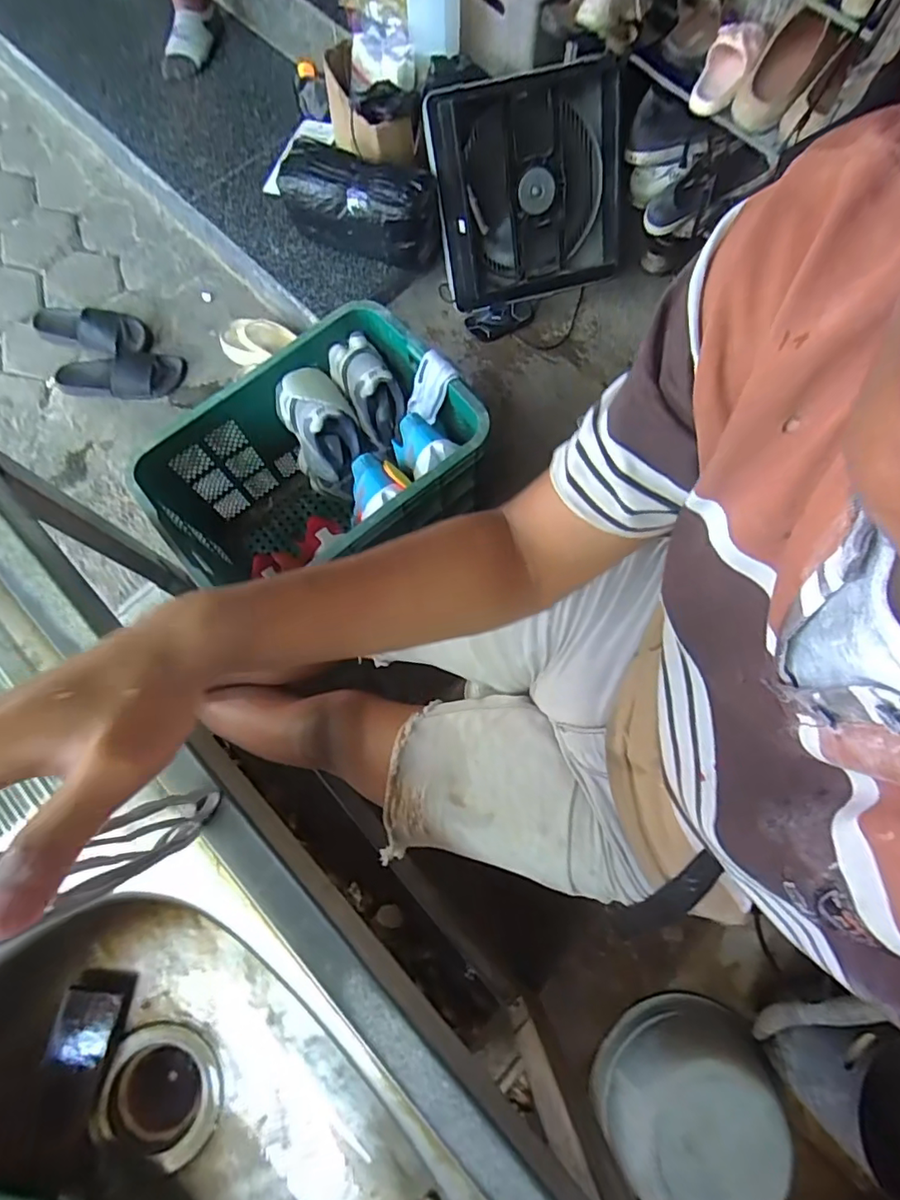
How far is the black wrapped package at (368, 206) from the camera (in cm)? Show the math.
Edges: (276, 181), (439, 225)
Physical size ~ 36.8 cm
Size in pixels = sqrt((439 - 276)**2 + (225 - 181)**2) = 169 px
Focal length ~ 550 px
Depth = focal length * physical size / size in pixels = 550 * 36.8 / 169 = 119.8 cm
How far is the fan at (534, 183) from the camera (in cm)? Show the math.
Edges: (532, 69), (531, 302)
Physical size ~ 50.5 cm
Size in pixels = sqrt((532 - 531)**2 + (302 - 69)**2) = 233 px
Depth = focal length * physical size / size in pixels = 550 * 50.5 / 233 = 119.2 cm
